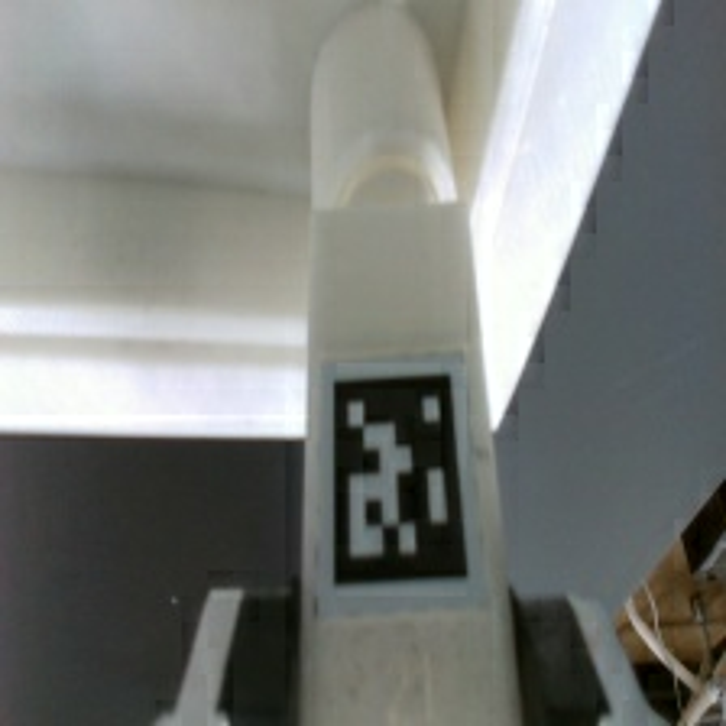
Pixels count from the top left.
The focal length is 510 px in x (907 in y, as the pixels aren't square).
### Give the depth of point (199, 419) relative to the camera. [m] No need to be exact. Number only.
0.14

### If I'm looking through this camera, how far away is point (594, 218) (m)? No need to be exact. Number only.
0.16

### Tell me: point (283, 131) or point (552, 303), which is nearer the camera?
point (283, 131)

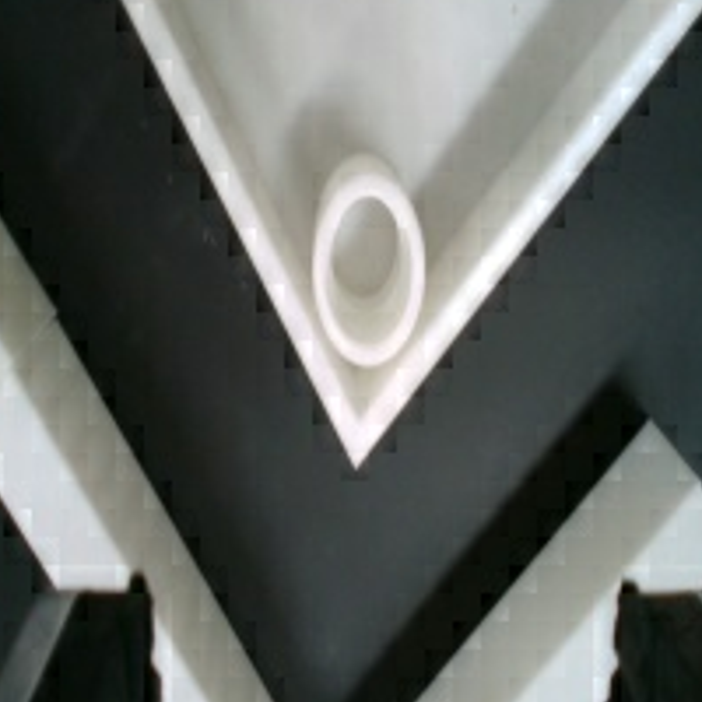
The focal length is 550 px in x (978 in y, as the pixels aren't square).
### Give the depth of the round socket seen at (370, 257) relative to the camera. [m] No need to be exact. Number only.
0.18

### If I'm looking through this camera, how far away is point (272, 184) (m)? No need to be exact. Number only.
0.18

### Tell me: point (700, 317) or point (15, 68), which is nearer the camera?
point (15, 68)

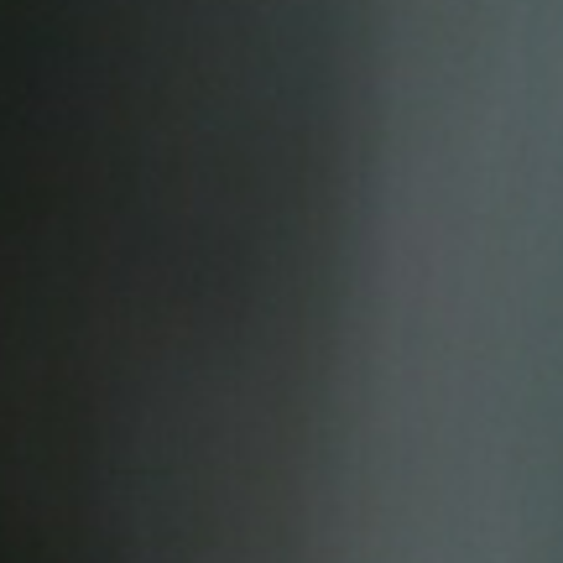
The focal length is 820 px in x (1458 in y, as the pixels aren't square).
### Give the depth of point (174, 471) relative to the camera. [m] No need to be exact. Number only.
0.14

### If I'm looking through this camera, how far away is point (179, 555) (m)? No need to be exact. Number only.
0.14

